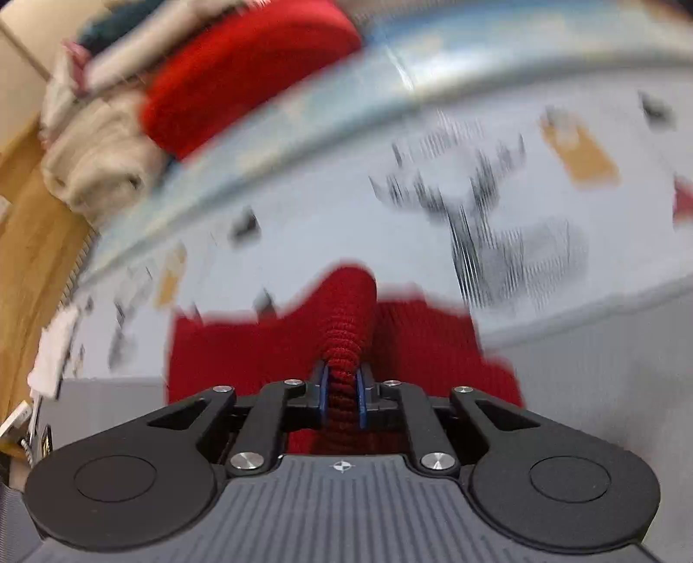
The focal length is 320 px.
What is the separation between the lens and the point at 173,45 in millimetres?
561

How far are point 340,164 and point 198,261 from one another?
0.271 m

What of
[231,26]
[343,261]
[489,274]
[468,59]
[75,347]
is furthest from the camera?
[75,347]

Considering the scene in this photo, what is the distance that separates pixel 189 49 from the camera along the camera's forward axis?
0.557 meters

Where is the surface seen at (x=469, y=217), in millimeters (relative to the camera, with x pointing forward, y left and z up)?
(289, -116, 72)

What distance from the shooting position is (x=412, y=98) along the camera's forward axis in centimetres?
42.3

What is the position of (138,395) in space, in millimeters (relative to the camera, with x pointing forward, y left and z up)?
(408, 321, -157)

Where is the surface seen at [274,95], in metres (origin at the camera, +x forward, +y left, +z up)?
(0.648, 0.169, 0.464)

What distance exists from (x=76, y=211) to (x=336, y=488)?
139.8 centimetres

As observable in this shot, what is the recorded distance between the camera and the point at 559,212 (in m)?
0.244

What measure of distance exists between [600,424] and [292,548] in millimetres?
223

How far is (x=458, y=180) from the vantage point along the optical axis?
317mm

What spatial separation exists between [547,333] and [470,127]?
27.4 cm

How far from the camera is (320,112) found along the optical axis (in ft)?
1.733

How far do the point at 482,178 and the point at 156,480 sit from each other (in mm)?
348

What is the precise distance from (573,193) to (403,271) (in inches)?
7.38

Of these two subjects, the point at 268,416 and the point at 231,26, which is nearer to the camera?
the point at 268,416

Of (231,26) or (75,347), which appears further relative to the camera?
(75,347)

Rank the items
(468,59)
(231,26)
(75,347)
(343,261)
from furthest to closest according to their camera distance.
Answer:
(75,347) > (231,26) > (468,59) > (343,261)

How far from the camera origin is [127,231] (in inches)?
30.41

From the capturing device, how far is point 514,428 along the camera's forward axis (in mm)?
72

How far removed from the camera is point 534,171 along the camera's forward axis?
0.276 metres

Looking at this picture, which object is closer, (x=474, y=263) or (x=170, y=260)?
(x=474, y=263)
